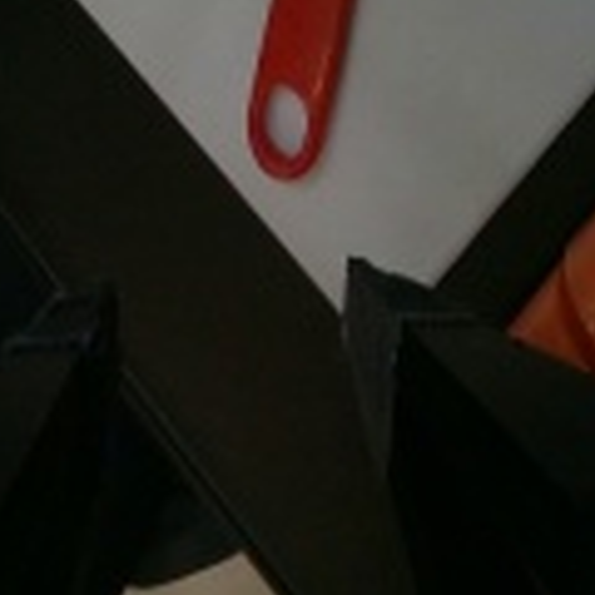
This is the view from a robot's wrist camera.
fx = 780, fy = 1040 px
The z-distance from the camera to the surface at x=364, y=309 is 0.135 metres.
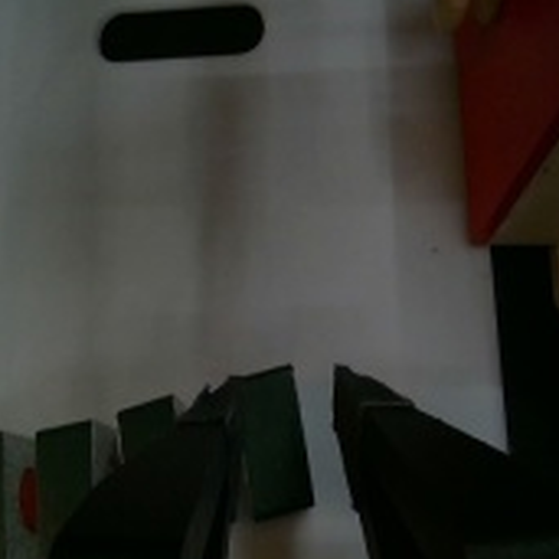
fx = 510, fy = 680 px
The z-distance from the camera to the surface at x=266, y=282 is 0.212 metres.
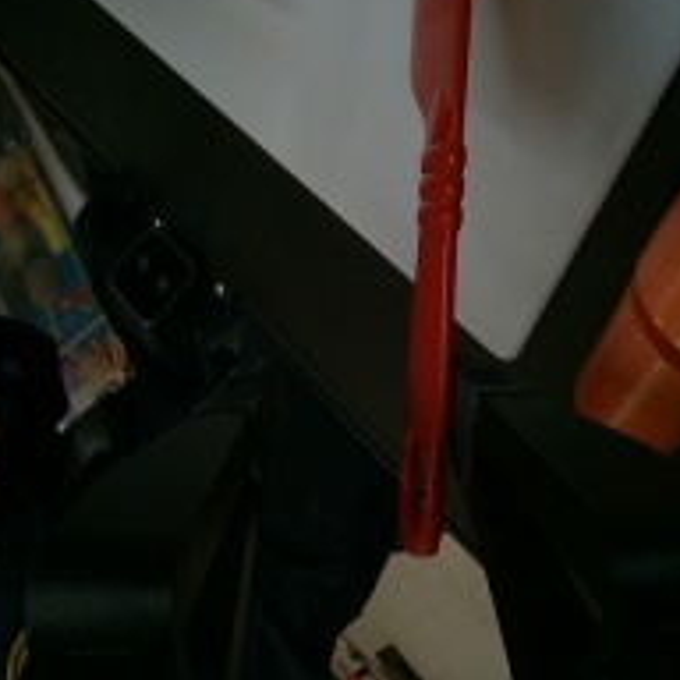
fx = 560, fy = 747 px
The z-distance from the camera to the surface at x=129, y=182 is 0.351 metres.
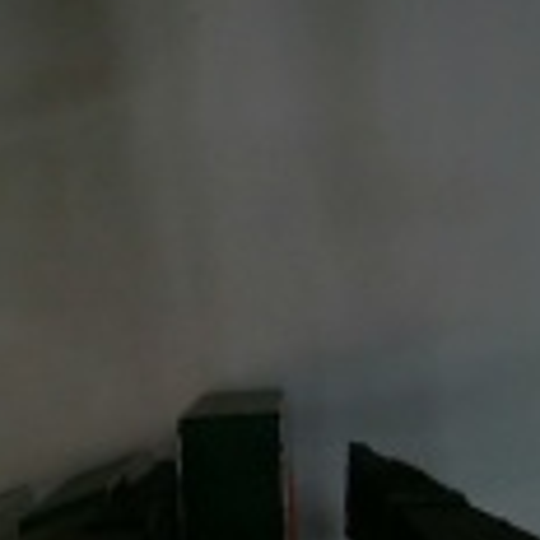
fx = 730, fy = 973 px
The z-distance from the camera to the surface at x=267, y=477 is 0.139 metres.
